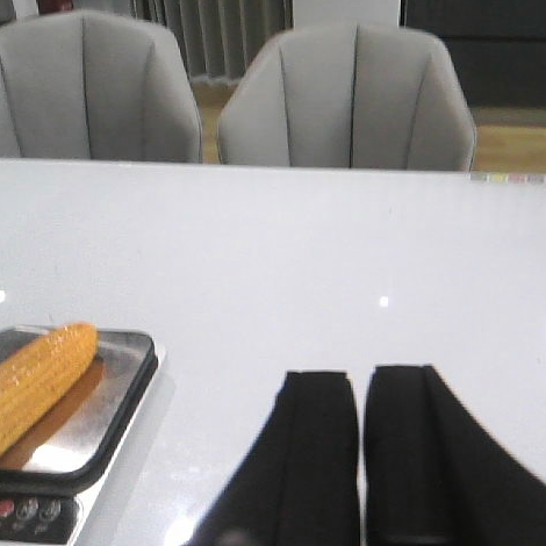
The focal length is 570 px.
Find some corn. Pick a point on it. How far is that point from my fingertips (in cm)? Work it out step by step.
Where the fingertips would meet: pixel (362, 410), depth: about 11.7 cm
Corn: pixel (19, 392), depth: about 37.4 cm
Forward = object depth - fingertip depth = 37.4 - 11.7 = 25.7 cm
Right of the fingertips: about -21.6 cm
Down from the fingertips: about 5.8 cm
Straight-line distance = sqrt(forward^2 + right^2 + down^2) = sqrt(25.7^2 + (-21.6)^2 + 5.8^2) = 34.1 cm
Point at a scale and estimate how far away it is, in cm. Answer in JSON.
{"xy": [40, 490], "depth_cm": 36.6}
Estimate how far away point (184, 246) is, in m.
0.677
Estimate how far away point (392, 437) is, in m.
0.088
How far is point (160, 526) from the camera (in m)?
0.374
